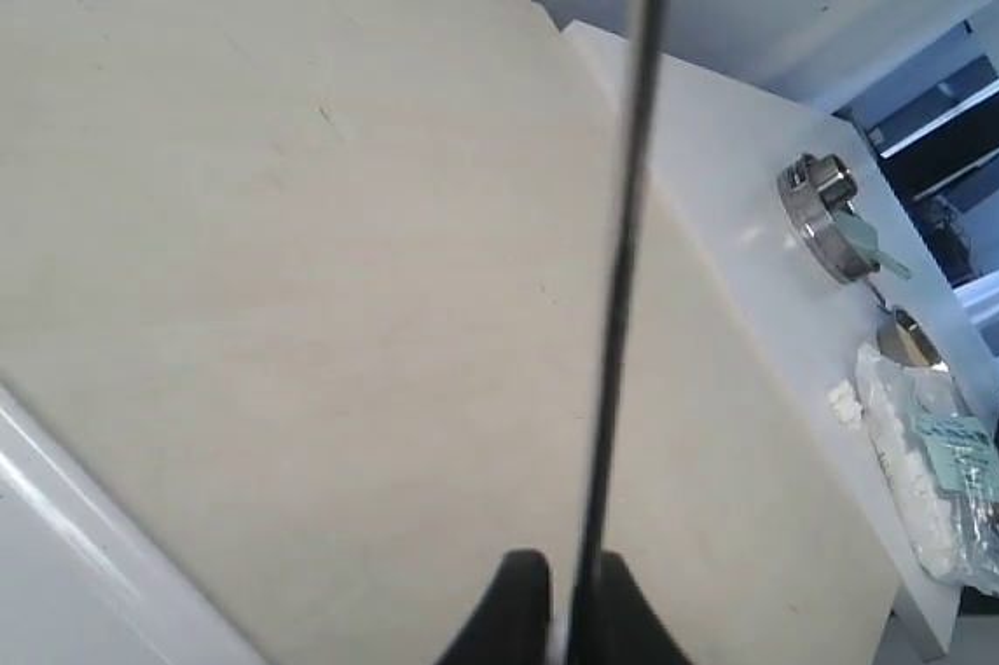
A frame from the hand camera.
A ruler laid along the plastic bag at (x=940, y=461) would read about 27 centimeters.
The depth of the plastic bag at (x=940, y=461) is 96 centimeters.
